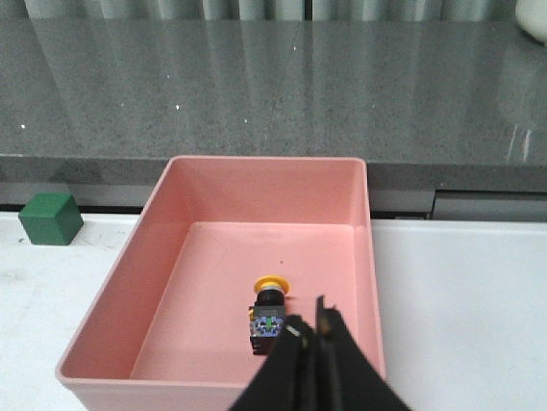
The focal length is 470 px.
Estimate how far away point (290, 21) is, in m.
1.07
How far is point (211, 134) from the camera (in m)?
0.65
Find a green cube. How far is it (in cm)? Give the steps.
Pixel: (50, 218)
Edges: (50, 193), (50, 244)
Apparent size = 244 - 193 = 51 px
Actual size ≈ 6.4 cm
Distance from the camera = focal length * actual size / apparent size = 470 * 6.4 / 51 = 59.0 cm
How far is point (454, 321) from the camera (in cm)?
50.6
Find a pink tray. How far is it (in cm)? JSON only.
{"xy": [159, 360], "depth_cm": 46.6}
